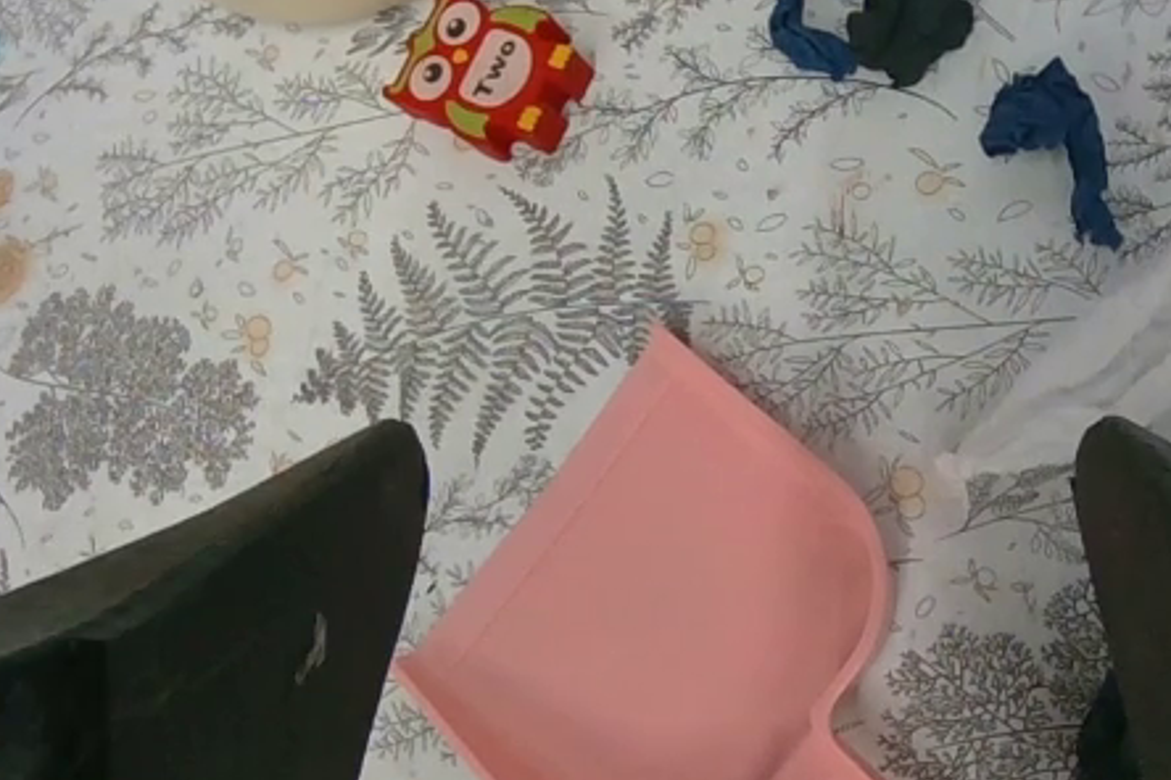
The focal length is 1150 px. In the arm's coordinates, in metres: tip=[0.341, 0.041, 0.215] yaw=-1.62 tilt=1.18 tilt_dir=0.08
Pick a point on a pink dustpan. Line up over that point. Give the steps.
Pink dustpan: pixel (631, 673)
Where the gripper would land: (962, 555)
Error right in the image ≈ -0.105 m
Error up in the image ≈ -0.034 m
Image right, in the arm's axes = (cos(yaw), sin(yaw)) = (cos(-1.62), sin(-1.62)) = (-0.049, -0.999)
Image up, in the arm's axes = (-sin(yaw), cos(yaw)) = (0.999, -0.049)
Move = error right · image right + error up · image up = -0.105 · (-0.049, -0.999) + (-0.034) · (0.999, -0.049) = (-0.029, 0.107) m
Goal = tip + move = (0.341, 0.041) + (-0.029, 0.107) = (0.312, 0.148) m
Length of the move = √((-0.029)² + 0.107²) = 0.111 m
Already lined up (within 0.02 m)? 0.111 ≥ 0.02, so no
